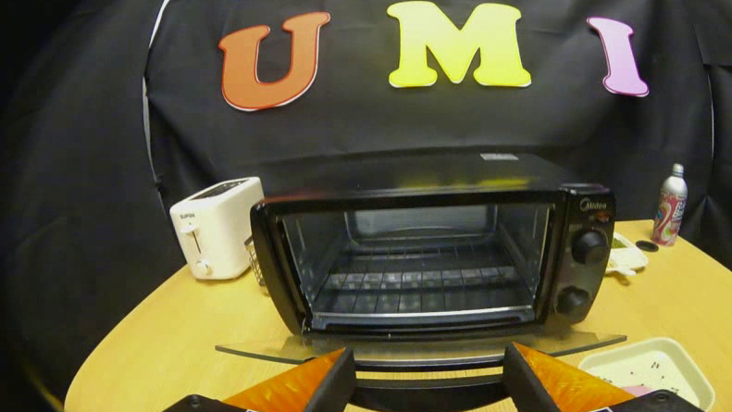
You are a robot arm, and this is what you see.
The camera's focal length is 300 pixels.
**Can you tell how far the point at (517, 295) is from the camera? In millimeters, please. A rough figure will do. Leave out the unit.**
288

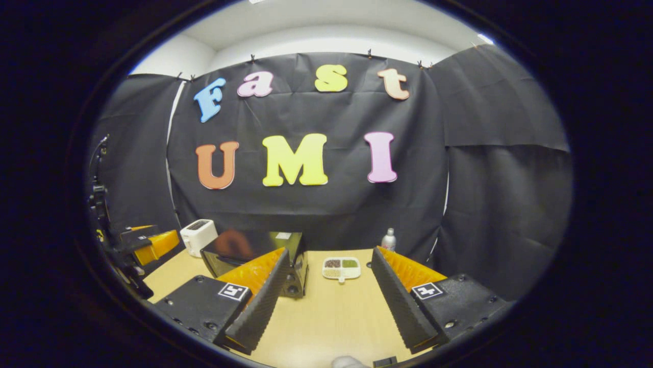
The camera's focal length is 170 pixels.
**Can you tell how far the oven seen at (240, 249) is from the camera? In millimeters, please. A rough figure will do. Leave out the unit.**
459

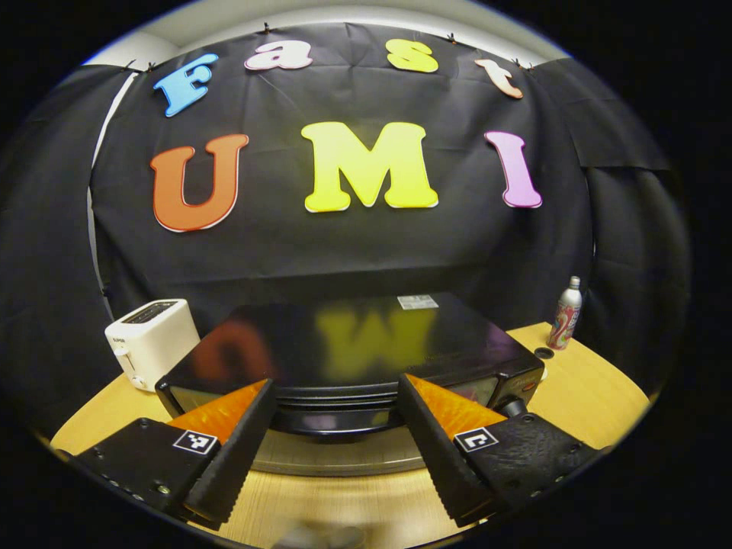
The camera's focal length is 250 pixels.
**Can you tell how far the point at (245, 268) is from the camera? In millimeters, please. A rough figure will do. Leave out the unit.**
531

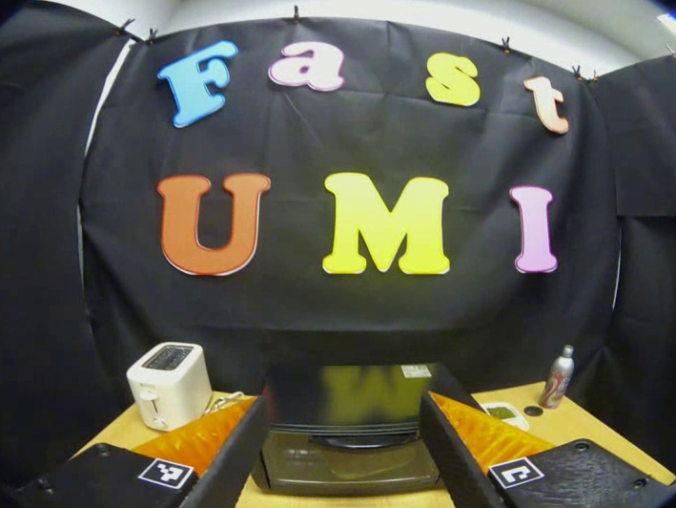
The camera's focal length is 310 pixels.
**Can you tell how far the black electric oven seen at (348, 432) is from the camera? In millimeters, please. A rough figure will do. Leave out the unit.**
302

